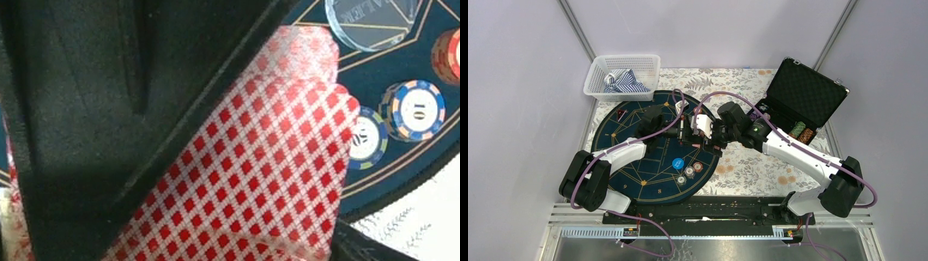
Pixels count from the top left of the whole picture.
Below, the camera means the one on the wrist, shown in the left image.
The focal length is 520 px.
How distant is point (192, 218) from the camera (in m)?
0.104

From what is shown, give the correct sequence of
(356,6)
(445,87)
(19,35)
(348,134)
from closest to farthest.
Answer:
(19,35) → (348,134) → (356,6) → (445,87)

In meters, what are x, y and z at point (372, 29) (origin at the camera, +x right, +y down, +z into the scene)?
(0.093, -0.067, 0.363)

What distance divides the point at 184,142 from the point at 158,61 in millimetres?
15

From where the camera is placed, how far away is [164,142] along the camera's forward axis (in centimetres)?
9.0

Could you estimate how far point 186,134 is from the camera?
0.299 ft

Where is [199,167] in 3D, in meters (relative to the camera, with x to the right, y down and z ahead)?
(-0.006, 0.007, 0.102)

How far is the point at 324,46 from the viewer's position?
0.343 ft

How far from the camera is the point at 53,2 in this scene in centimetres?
8.2

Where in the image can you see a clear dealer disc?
[370,2]

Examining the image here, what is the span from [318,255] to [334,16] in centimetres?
26.9

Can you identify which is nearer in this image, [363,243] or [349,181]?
[363,243]

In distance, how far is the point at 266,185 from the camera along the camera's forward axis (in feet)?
0.340

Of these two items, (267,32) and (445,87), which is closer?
(267,32)

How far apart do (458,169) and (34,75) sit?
372 millimetres

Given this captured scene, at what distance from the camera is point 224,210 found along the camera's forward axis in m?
0.103

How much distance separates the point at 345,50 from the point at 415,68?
0.055 m

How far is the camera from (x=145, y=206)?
10.4cm
